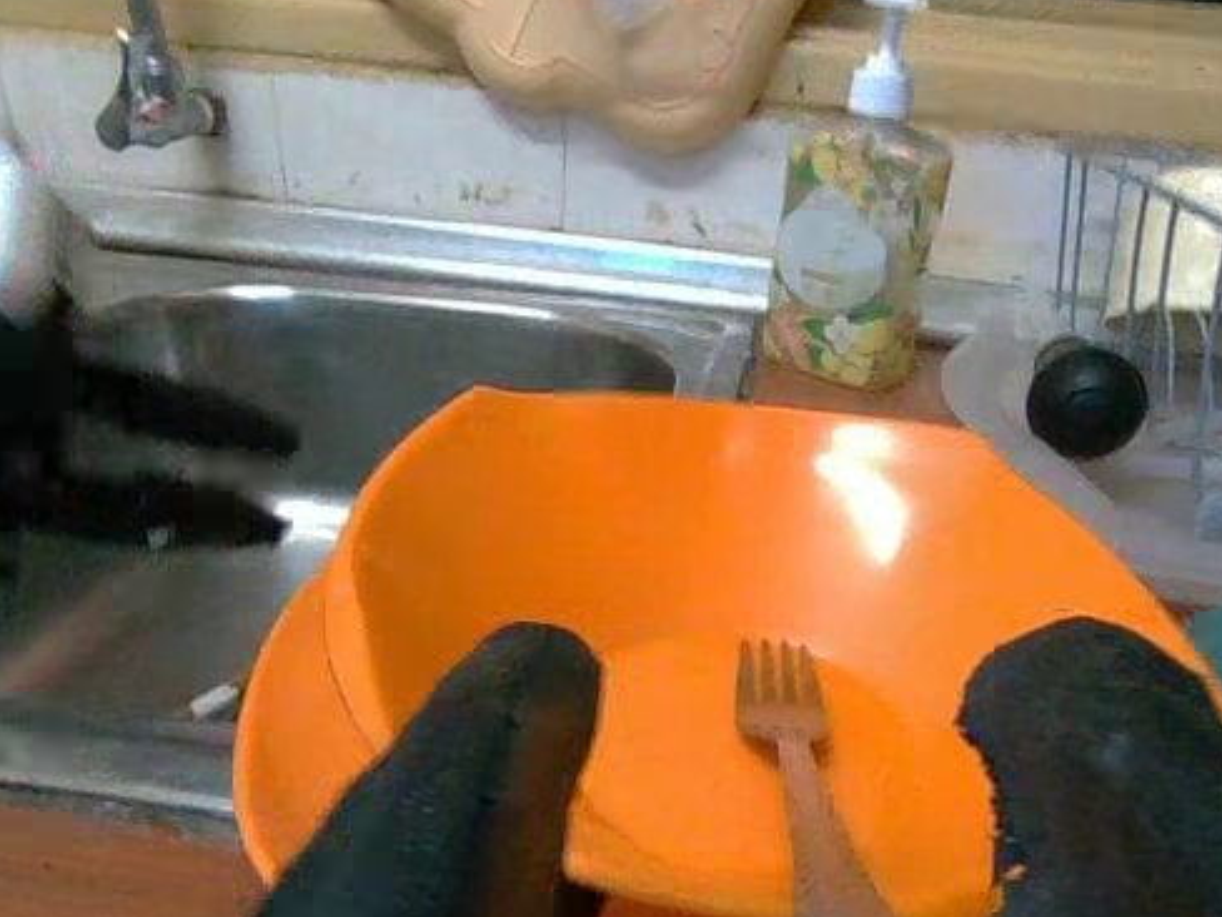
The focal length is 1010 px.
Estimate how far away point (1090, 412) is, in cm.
39.4
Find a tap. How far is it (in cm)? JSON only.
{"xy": [148, 108], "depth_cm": 58.2}
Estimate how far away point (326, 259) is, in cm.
62.6
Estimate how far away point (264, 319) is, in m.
0.589
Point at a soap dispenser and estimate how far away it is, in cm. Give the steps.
Location: (867, 181)
Edges: (789, 171), (942, 200)
Apparent span = sqrt((942 - 789)**2 + (200 - 171)**2) = 156 px
True span ~ 7.6 cm
Depth = focal length * true span / apparent span = 1010 * 7.6 / 156 = 49.2 cm
